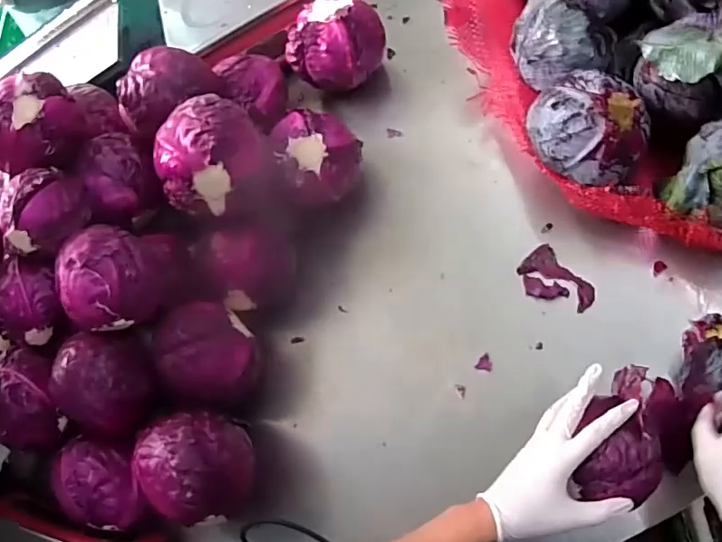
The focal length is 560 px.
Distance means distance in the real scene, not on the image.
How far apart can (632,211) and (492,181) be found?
182mm

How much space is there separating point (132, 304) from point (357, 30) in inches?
16.64

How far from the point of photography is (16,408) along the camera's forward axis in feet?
1.56

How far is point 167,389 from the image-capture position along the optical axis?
54.3 centimetres

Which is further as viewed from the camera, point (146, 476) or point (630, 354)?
point (630, 354)

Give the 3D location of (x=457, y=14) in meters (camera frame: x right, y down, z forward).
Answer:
(0.118, -0.312, 0.624)

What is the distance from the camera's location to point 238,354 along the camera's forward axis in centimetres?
56.4

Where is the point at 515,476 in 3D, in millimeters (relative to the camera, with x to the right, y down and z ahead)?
(120, 169, 416)

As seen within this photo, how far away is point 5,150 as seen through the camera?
19.76 inches

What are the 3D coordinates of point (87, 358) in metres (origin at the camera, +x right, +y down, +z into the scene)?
(-0.263, 0.092, 0.490)

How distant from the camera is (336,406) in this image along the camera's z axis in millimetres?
582

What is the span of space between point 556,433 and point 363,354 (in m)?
0.24

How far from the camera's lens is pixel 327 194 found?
61.7 cm

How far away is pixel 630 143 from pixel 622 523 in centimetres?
37.7

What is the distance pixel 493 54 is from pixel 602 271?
296 mm

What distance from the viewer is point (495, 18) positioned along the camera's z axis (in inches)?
26.57

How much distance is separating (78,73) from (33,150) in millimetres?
242

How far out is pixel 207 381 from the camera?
1.771 feet

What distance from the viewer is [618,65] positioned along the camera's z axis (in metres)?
0.59
